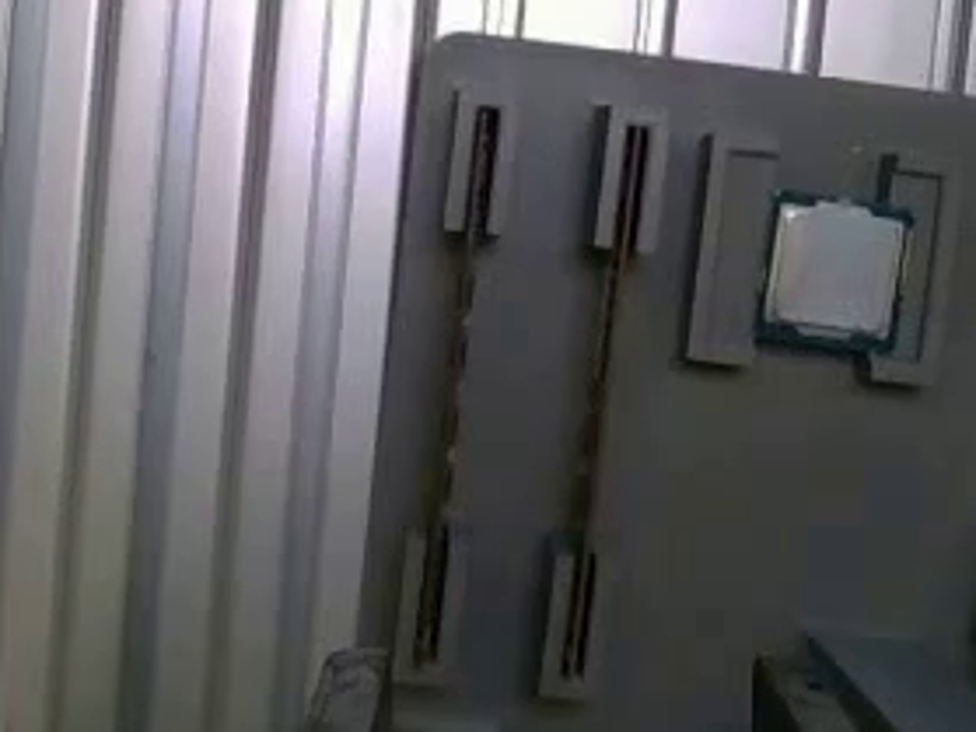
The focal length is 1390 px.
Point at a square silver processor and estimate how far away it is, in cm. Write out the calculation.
Pixel: (834, 260)
Edge pixels: (823, 343), (845, 201)
Size in pixels = sqrt((845 - 823)**2 + (343 - 201)**2) = 144 px
True size ~ 3.6 cm
Distance = focal length * true size / size in pixels = 1390 * 3.6 / 144 = 34.8 cm
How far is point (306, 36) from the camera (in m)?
0.352
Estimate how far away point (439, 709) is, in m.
0.354
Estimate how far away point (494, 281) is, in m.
0.350
